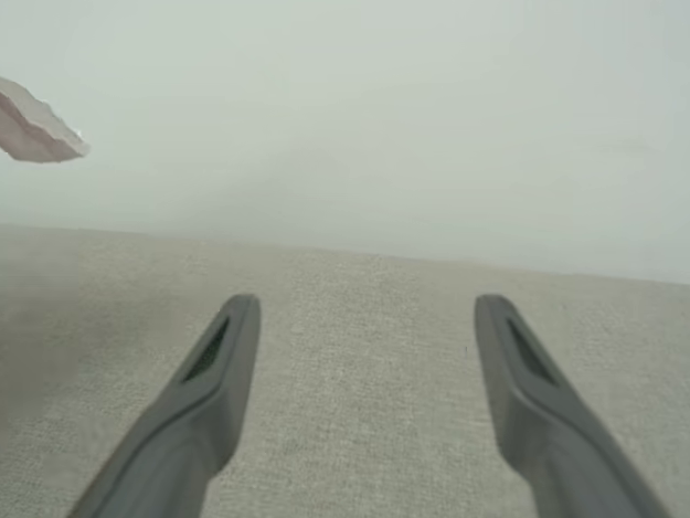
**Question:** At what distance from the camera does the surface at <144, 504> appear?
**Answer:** 6.6 cm

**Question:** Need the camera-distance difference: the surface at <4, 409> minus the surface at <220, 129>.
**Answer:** -33.6 cm

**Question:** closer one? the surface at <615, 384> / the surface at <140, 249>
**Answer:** The surface at <615, 384>

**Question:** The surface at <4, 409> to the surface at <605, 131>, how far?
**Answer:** 56.3 cm

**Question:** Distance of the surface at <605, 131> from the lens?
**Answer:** 54.9 cm

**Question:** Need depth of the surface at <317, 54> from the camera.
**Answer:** 57.3 cm

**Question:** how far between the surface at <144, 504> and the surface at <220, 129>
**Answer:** 60.6 cm

